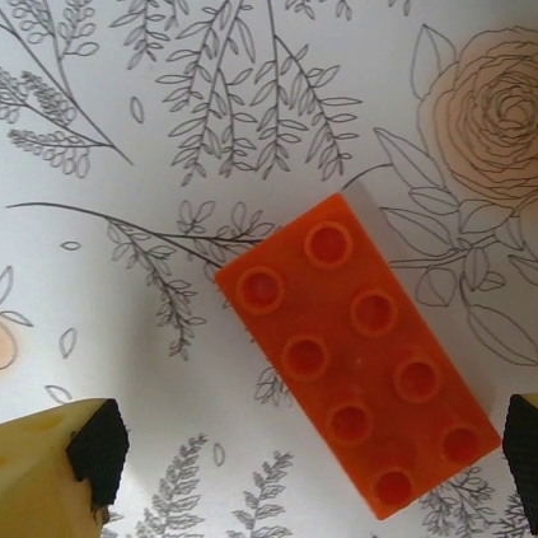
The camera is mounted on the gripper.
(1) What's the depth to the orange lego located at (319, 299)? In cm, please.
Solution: 10.1 centimetres
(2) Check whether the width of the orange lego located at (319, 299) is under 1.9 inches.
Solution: Yes
